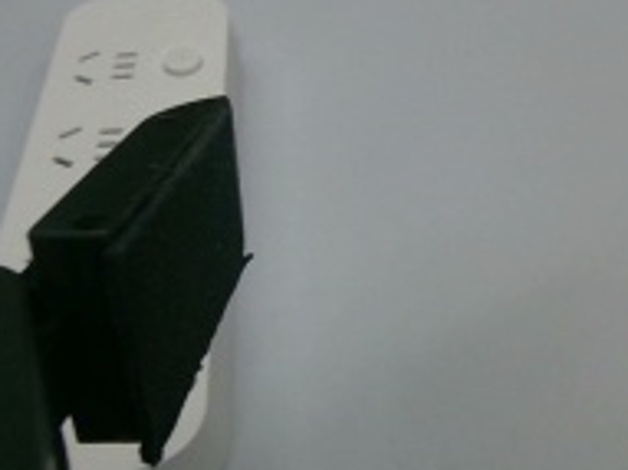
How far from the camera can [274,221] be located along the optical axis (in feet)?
0.914

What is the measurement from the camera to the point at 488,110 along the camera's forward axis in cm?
30.7

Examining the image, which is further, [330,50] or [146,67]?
[330,50]

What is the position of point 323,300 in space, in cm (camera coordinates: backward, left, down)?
(-25.5, -0.4, 2.3)

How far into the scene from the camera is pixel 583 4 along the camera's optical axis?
35.0 cm

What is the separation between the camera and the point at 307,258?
267mm

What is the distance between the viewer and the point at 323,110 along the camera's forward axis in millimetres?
315

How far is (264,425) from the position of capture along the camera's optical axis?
0.753 ft

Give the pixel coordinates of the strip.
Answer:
(113,136)

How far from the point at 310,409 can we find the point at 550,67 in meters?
0.197

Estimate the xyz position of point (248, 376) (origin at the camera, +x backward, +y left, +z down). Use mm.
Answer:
(-241, 20, 45)

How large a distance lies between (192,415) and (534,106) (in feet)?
0.644

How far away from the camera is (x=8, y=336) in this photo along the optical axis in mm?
71

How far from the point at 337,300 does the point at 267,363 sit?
32 millimetres

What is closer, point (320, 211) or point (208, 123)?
point (208, 123)

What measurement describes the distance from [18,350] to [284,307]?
18.7 centimetres

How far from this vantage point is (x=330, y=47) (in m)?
0.341
